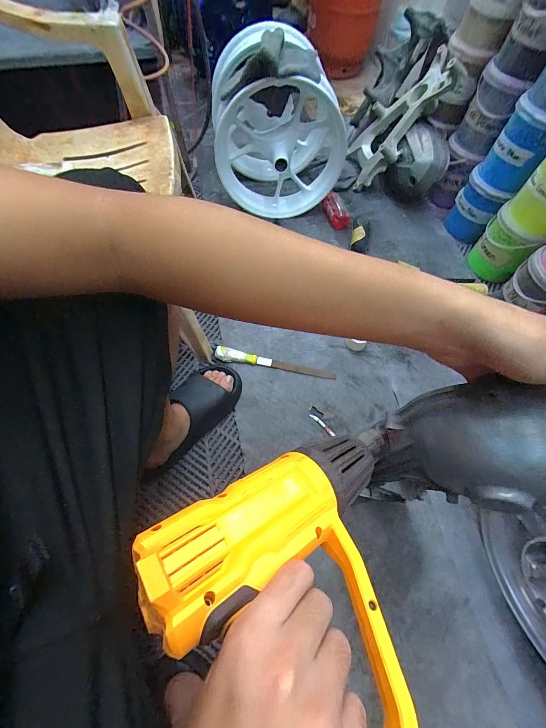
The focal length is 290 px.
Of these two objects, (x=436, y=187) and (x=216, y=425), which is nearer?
(x=216, y=425)

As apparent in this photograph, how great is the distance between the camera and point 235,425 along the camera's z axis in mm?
668

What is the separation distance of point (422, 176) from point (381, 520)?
3.175 ft

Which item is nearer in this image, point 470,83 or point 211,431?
point 211,431

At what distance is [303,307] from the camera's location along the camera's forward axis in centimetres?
21.1

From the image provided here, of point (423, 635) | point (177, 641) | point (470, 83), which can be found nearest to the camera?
point (177, 641)

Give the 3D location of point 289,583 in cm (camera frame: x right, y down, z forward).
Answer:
(1.0, 13.2, 17.6)

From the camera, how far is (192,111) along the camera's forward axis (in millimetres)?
1204

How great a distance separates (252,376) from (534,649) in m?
0.714

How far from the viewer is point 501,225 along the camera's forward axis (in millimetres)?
791

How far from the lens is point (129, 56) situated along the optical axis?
1.873 ft

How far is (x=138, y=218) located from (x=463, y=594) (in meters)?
0.761

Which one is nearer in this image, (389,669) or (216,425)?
(389,669)

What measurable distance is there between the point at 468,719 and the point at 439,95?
1.394 m

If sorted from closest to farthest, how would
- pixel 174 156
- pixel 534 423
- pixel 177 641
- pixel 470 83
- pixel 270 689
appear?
1. pixel 270 689
2. pixel 177 641
3. pixel 534 423
4. pixel 174 156
5. pixel 470 83

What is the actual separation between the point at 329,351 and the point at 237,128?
67.8 centimetres

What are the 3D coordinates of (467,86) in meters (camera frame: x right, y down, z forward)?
(0.534, -0.762, 0.806)

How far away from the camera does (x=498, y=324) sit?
0.587ft

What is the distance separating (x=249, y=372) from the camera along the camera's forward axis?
2.371ft

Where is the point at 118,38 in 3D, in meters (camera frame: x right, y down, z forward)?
(-0.277, -0.585, 0.527)

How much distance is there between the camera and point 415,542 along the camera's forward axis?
576 mm

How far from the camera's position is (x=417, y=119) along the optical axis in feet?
2.916

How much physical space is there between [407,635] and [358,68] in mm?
1954
